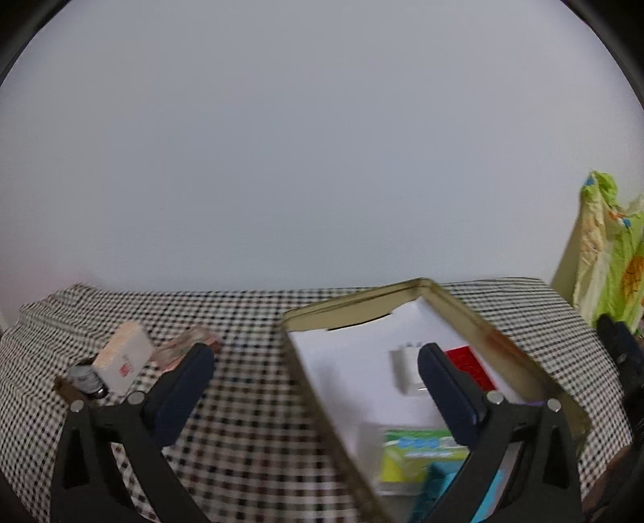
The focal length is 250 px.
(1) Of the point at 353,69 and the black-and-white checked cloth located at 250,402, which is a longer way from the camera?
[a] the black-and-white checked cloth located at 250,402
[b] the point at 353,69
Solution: [b]
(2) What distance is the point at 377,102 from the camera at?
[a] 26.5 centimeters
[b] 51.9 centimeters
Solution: [a]
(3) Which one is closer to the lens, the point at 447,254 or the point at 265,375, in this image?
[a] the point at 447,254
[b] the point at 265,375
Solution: [b]
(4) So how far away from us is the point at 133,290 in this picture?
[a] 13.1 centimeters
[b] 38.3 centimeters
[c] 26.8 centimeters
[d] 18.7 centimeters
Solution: [b]
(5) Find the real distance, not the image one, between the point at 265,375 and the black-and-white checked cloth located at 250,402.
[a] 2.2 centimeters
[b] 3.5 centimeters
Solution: [b]
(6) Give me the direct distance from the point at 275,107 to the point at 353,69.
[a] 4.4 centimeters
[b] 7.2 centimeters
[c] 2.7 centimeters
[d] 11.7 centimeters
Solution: [d]
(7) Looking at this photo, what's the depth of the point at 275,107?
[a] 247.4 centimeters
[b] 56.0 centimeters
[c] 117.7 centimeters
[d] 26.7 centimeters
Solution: [d]
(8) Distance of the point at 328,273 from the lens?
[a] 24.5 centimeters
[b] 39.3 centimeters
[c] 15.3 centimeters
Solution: [b]
